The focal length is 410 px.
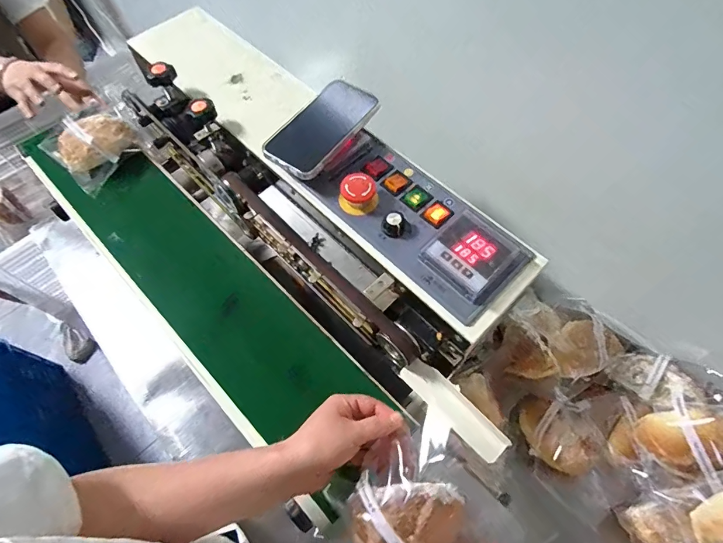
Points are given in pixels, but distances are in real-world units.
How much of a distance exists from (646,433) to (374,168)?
47.7 cm

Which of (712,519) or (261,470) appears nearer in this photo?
(261,470)

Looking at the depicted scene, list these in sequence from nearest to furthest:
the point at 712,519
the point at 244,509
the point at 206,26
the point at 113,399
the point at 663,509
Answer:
1. the point at 244,509
2. the point at 712,519
3. the point at 663,509
4. the point at 206,26
5. the point at 113,399

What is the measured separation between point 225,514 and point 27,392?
1355mm

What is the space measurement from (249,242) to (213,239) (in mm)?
185

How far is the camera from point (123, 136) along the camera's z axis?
0.645m

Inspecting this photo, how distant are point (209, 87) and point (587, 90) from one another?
65.9 centimetres

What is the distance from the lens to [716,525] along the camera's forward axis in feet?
1.499

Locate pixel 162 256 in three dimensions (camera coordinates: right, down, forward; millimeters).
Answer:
(-293, -22, 605)

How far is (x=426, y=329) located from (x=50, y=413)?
4.744ft

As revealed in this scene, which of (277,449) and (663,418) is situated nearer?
(277,449)

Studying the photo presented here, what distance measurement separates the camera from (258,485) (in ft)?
1.160

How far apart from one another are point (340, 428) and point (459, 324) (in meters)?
0.153

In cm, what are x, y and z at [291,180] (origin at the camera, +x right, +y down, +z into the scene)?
(-8.2, -10.7, 48.6)

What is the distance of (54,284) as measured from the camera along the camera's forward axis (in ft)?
2.942

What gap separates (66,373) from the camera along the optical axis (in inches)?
55.68

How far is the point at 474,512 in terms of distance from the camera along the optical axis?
498 mm

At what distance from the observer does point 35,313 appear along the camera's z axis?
4.922 feet

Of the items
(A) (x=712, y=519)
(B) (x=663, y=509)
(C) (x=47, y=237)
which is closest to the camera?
(A) (x=712, y=519)

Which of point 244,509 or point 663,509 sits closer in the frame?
point 244,509

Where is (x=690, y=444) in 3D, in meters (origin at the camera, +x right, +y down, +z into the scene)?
(0.384, 0.202, 0.479)

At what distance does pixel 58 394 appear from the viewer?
1378mm

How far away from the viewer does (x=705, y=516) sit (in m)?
0.467
